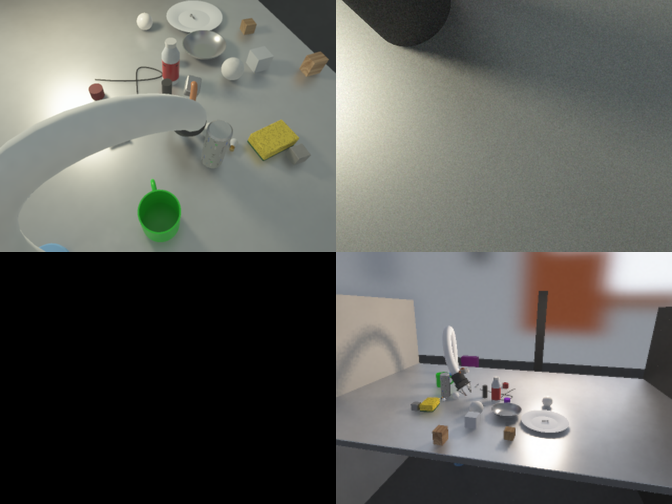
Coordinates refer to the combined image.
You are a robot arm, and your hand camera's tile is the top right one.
> How far from the camera would you say the spot at (x=558, y=249) is? Answer in inches.
5.4
> How far off is the spot at (x=462, y=73) from the spot at (x=558, y=249)? Answer in inches.
2.5
> How long would a straight line from the spot at (x=612, y=82) to the spot at (x=653, y=64) be? Answer in inches.
0.5
> What's the camera depth reading for the spot at (x=612, y=82)? Answer in inches.
5.8
> In this picture, how far from the camera is the spot at (x=529, y=6)? Answer in inches.
6.3
> Between the spot at (x=529, y=6) and the spot at (x=637, y=67), what's the distance? Answer in inches.
1.6
> Estimate the camera's range to the spot at (x=637, y=67). Answer in inches.
5.7
> Report the depth value at the spot at (x=622, y=73). Answer in inches.
5.8
